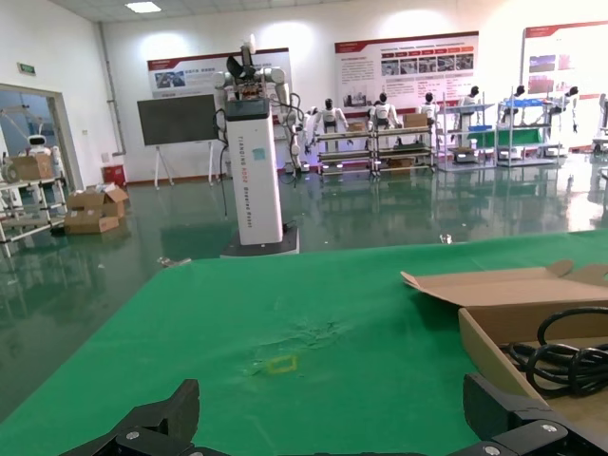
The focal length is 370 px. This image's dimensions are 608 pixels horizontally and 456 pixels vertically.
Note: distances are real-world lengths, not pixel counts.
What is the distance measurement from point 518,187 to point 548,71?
9.861 ft

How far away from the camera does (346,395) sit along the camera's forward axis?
0.44m

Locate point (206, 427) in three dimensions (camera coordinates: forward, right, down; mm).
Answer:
(409, -105, 222)

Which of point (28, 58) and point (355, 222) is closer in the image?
point (355, 222)

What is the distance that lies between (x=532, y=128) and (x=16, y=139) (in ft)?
25.42

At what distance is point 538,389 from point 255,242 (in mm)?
2682

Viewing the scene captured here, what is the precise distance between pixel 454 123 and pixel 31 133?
262.20 inches

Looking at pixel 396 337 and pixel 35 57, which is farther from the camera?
pixel 35 57

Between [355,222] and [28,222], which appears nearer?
[355,222]

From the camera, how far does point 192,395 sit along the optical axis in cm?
16.2

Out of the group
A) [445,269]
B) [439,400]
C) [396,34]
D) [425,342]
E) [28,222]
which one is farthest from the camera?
[396,34]

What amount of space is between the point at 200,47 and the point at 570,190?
6.02 metres

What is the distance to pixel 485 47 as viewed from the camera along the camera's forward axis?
20.660ft

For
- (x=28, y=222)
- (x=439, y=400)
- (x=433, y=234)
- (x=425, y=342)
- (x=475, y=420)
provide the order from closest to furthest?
(x=475, y=420)
(x=439, y=400)
(x=425, y=342)
(x=433, y=234)
(x=28, y=222)

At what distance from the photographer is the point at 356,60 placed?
6.48 m

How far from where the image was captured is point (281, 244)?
3.04m

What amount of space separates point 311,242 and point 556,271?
2.71 metres

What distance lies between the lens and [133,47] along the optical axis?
6.58 m

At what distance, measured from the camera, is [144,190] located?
6.29 metres

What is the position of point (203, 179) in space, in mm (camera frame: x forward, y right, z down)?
(6921, -1812, -874)

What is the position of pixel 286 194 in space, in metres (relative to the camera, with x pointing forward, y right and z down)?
(5.125, -0.205, -0.437)

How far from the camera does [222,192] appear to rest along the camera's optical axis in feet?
18.59

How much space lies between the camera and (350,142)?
614.9cm
